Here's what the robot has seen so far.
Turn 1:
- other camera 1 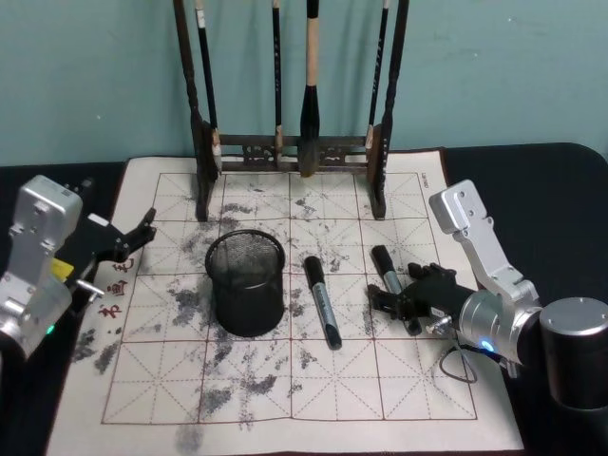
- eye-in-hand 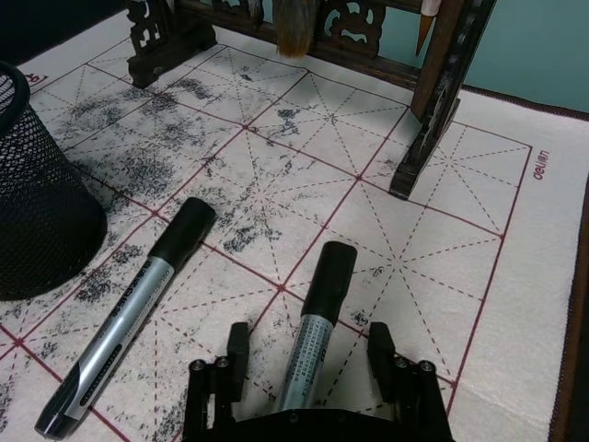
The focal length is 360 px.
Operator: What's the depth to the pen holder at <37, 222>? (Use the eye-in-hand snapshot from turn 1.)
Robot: That's 18.3 centimeters.
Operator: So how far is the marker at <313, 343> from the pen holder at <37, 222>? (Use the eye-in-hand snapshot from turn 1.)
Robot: Close to 15.2 centimeters.
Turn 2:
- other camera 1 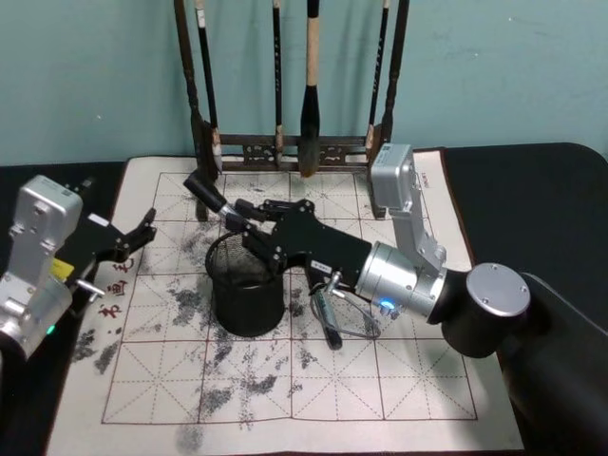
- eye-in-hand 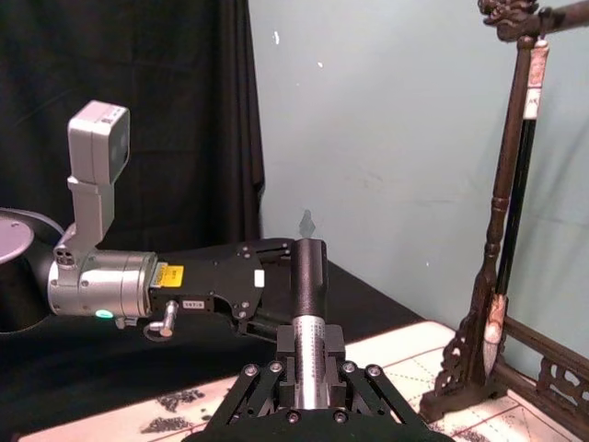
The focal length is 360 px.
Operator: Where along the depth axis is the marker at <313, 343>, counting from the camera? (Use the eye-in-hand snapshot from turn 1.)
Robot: Around 17.5 centimeters.
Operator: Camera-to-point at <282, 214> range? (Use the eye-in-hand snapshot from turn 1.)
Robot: 24.3 centimeters or so.
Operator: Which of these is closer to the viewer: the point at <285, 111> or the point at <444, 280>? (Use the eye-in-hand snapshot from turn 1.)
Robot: That's the point at <444, 280>.
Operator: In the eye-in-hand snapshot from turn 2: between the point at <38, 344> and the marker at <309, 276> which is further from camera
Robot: The point at <38, 344> lies farther out.
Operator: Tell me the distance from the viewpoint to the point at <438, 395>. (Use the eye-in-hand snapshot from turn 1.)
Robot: 12.5 centimeters.
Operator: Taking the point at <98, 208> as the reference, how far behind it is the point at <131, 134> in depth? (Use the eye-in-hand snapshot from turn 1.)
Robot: The point at <131, 134> sits 5.9 centimeters further back.
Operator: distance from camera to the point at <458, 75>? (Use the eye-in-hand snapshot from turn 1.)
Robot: Estimated at 21.1 centimeters.
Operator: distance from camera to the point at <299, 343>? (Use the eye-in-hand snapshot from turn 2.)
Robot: 15.2 centimeters from the camera.
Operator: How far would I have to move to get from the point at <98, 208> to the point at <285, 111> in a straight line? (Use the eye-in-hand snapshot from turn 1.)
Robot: Just about 16.7 centimeters.
